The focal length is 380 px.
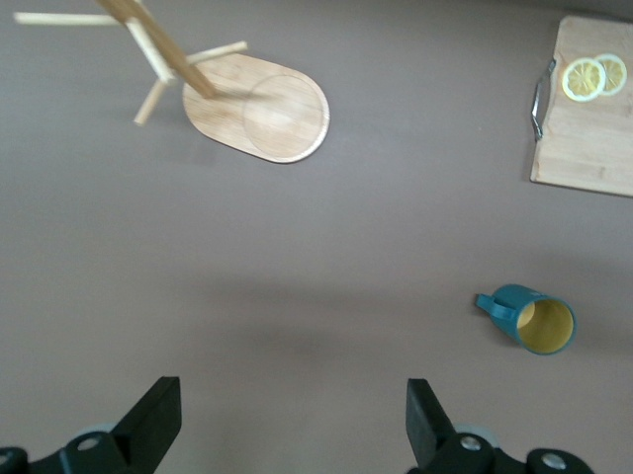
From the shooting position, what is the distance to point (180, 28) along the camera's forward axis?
0.555 metres

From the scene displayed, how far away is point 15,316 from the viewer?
599 millimetres

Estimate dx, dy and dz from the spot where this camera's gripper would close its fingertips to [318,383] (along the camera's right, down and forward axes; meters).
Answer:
(0.009, 0.165, 0.446)

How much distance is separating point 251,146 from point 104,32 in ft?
0.892

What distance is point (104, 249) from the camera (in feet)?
1.928

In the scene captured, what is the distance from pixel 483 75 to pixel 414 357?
1.448 ft

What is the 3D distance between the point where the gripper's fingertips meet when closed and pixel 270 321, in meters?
0.445

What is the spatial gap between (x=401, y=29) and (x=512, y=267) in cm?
39.5

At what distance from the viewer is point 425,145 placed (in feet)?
1.875

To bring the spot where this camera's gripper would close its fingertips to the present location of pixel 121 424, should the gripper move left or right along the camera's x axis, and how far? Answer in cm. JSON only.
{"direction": "left", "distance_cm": 5.0}

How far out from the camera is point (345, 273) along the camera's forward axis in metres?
0.592

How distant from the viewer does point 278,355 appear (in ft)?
1.987

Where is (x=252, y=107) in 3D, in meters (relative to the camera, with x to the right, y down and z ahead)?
(-0.098, -0.196, 0.559)

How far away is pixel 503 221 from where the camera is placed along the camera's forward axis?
1.915ft

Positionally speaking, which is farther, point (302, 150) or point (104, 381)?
point (104, 381)

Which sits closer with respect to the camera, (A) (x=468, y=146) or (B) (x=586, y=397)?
(A) (x=468, y=146)

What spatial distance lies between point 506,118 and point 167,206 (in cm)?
52.6

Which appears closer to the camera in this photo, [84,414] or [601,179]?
[601,179]

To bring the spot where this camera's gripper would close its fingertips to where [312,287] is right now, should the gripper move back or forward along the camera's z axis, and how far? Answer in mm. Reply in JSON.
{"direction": "forward", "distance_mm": 430}

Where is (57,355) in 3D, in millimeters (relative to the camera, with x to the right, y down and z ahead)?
(-417, 182, 606)

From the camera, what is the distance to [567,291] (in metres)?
0.596

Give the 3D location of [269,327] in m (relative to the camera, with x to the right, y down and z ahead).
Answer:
(-0.078, 0.135, 0.601)

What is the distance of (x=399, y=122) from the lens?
1.863 ft

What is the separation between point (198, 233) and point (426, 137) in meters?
0.374

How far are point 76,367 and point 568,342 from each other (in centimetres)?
73.1
